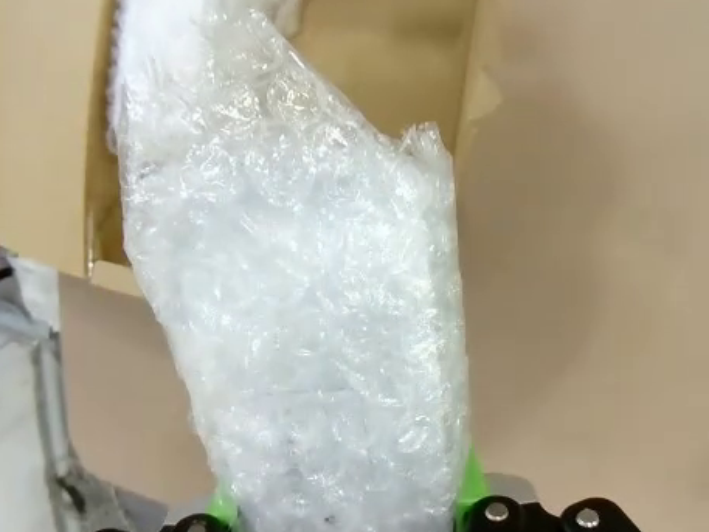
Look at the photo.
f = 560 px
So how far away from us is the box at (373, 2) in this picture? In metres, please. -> about 0.302 metres
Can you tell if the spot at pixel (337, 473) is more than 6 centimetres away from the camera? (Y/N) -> Y
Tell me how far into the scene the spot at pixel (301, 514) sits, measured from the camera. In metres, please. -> about 0.113 metres
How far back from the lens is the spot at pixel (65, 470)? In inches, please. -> about 63.6 inches
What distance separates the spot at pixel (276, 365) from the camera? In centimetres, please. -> about 10.8 centimetres
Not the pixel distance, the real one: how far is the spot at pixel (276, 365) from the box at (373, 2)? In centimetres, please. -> about 26.0 centimetres
